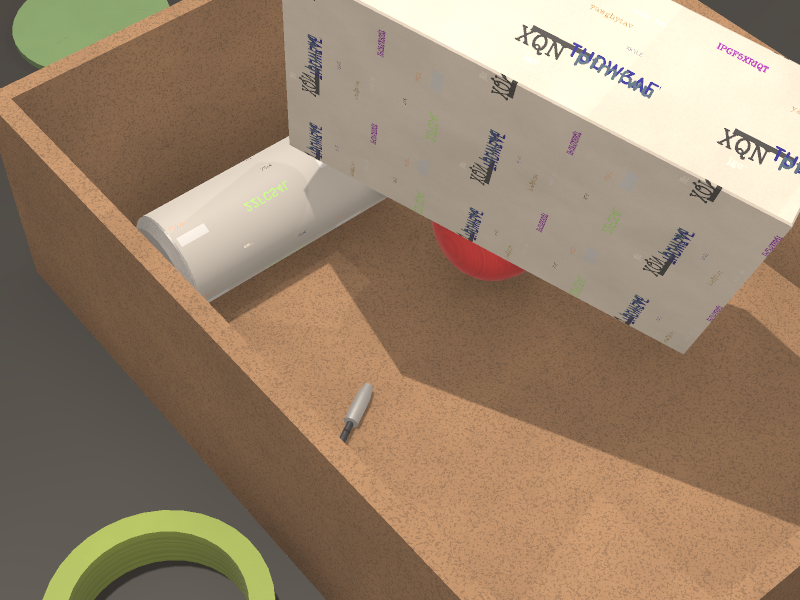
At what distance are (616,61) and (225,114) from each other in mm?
285

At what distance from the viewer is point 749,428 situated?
68.5 centimetres

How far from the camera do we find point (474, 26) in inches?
21.38

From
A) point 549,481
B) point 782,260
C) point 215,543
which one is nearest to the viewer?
point 215,543

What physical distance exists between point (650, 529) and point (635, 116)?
0.676 feet

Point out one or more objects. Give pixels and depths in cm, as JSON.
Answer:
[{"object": "can", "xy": [253, 217], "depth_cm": 71.6}]

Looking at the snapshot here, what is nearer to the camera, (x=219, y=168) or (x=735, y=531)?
(x=735, y=531)

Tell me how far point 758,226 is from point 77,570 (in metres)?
0.313

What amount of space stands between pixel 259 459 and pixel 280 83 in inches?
9.95

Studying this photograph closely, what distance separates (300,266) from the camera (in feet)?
2.481

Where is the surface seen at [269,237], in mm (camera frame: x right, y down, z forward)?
(-64, -31, 721)

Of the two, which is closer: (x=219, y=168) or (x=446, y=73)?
(x=446, y=73)

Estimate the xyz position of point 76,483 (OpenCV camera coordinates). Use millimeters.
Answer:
(-149, 85, 675)

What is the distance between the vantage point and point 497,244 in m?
0.682

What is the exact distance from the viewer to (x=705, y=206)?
0.545m

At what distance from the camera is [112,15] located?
0.892 metres

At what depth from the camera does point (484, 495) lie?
26.11 inches

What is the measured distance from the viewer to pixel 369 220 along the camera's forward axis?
0.777 m
